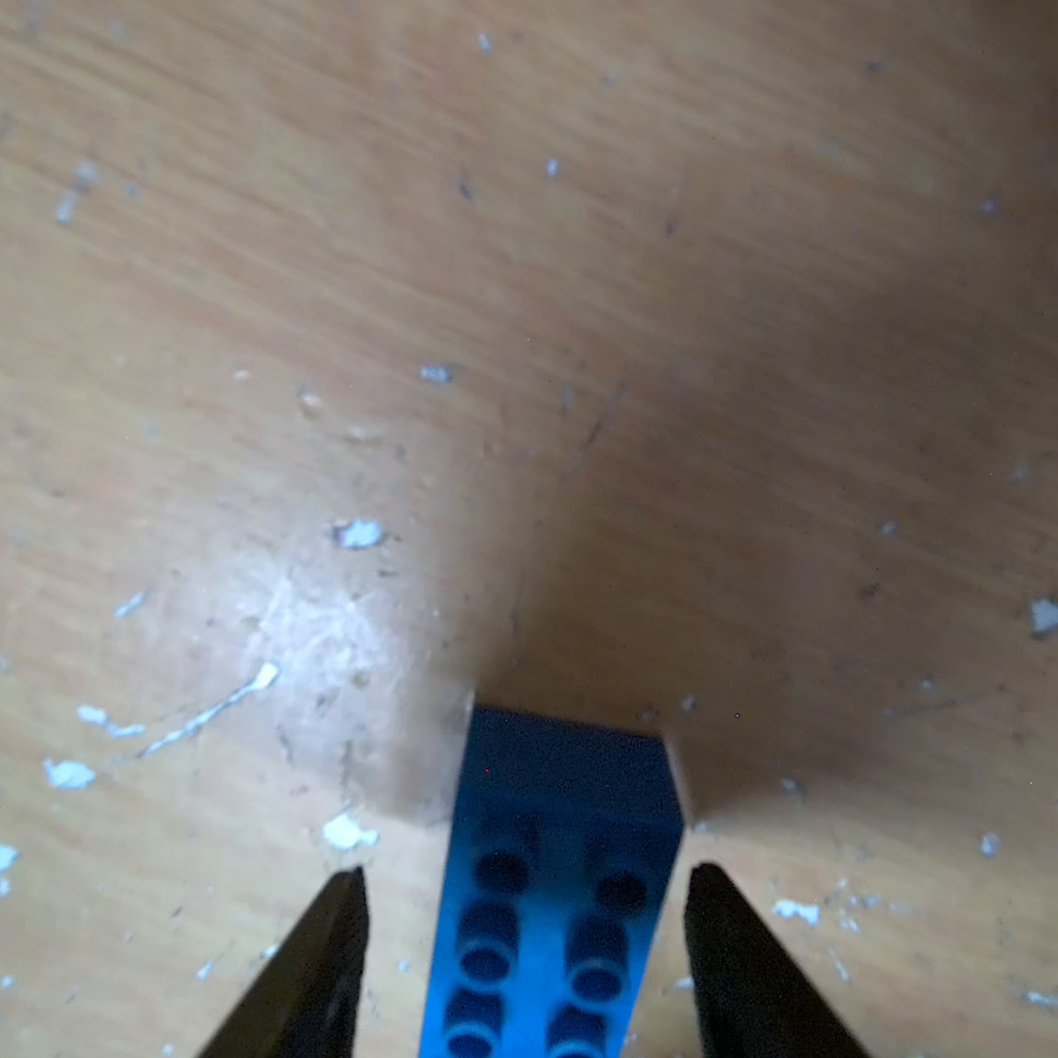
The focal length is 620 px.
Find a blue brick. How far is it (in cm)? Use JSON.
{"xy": [569, 817], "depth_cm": 8.3}
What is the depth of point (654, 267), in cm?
7.8
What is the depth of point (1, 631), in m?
0.099
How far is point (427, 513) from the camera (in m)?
0.089
